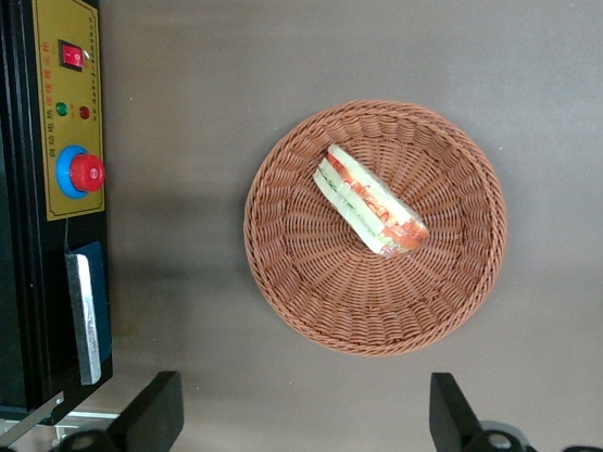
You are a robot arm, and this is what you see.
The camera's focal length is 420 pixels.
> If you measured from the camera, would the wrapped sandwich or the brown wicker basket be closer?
The wrapped sandwich
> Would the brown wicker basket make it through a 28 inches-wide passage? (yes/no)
Yes
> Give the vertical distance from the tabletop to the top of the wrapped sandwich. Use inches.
About 5.3 inches
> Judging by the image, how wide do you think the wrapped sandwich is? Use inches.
About 2.0 inches
